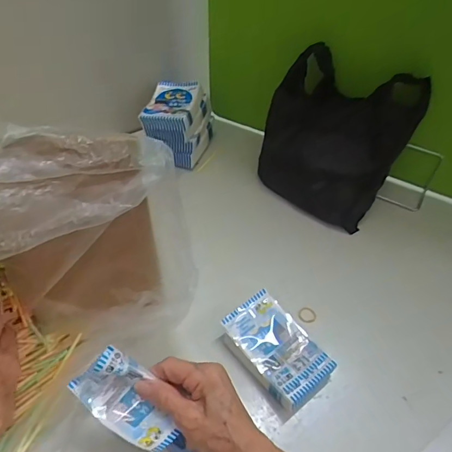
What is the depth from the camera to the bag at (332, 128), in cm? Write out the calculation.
Edges: (405, 73), (319, 220)
Physical size across the line of sight ≈ 24.2 cm
Size in pixels = √((405 - 319)² + (220 - 73)²) = 170 px
Focal length ≈ 420 px
Depth = focal length × physical size / size in pixels = 420 × 24.2 / 170 = 59.8 cm
